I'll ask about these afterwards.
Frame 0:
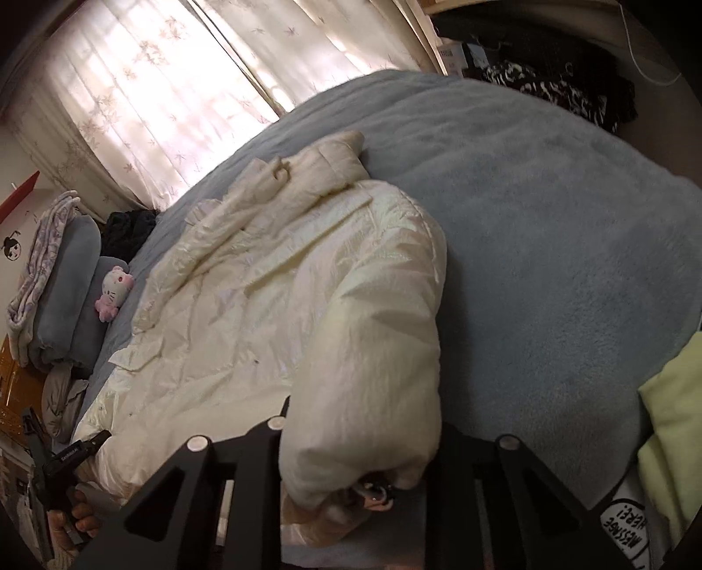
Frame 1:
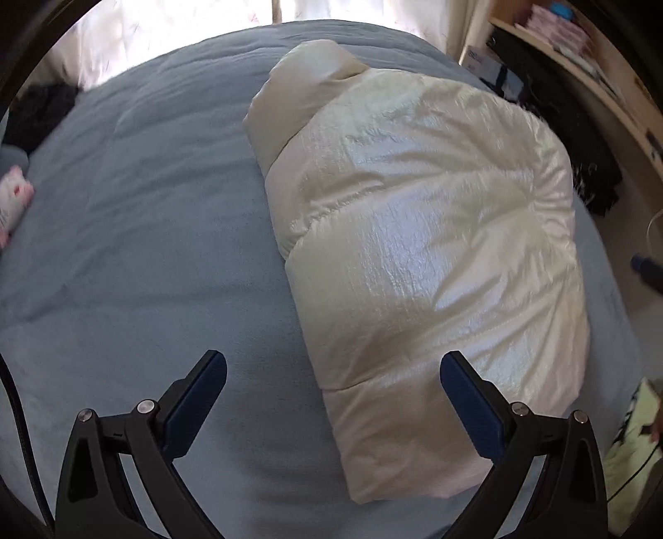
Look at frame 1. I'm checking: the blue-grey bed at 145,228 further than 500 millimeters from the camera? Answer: no
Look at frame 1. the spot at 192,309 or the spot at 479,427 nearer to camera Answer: the spot at 479,427
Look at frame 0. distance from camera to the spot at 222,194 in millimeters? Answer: 691 millimeters
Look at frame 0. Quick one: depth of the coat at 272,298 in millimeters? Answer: 260 millimeters
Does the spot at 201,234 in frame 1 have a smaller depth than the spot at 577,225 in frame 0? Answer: no
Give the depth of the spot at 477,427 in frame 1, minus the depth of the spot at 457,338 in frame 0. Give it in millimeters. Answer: -94 millimeters
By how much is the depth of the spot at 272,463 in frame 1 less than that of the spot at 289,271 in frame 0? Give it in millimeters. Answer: 109 millimeters
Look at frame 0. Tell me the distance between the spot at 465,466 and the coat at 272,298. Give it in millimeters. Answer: 233 millimeters
